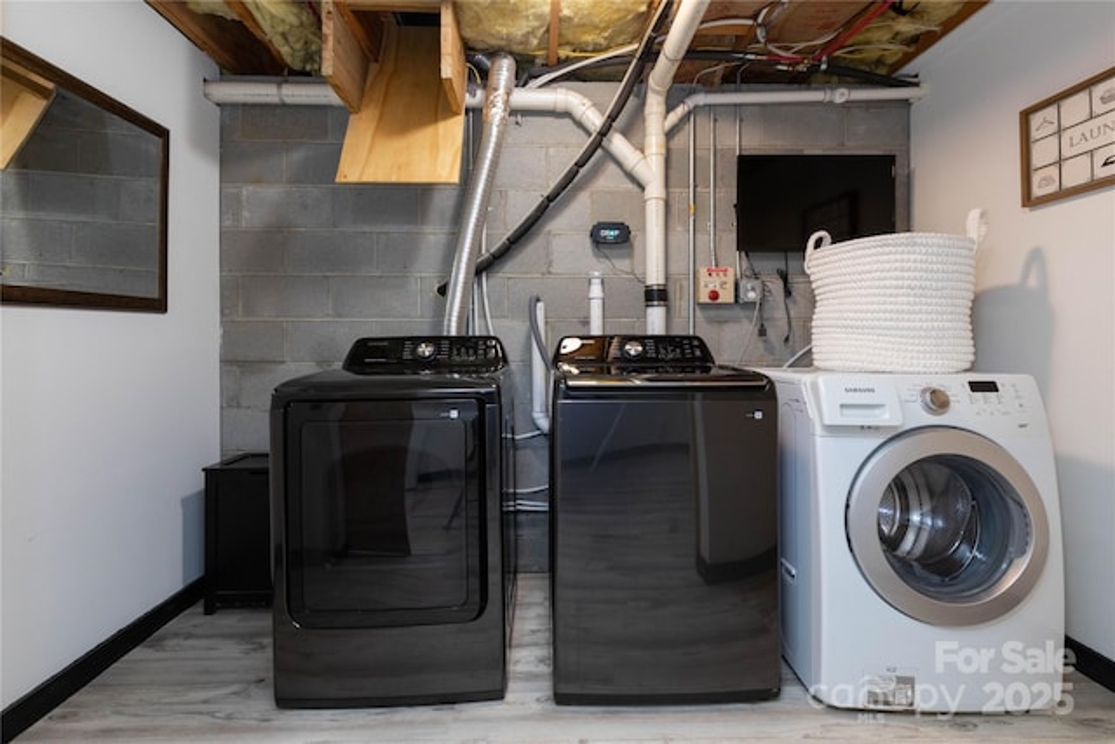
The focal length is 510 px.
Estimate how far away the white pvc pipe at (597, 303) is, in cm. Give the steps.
Edges: (596, 271), (596, 335)
Real size ≈ 27.5 cm
Size in the image = 335 - 271 = 64 px
Distance from the camera = focal length · real size / size in the image = 510 · 27.5 / 64 = 219.1 cm
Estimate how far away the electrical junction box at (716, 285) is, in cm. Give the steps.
Edges: (696, 285), (735, 285)
Real size ≈ 17.6 cm
Size in the image = 735 - 696 = 39 px
Distance from the camera = focal length · real size / size in the image = 510 · 17.6 / 39 = 230.2 cm
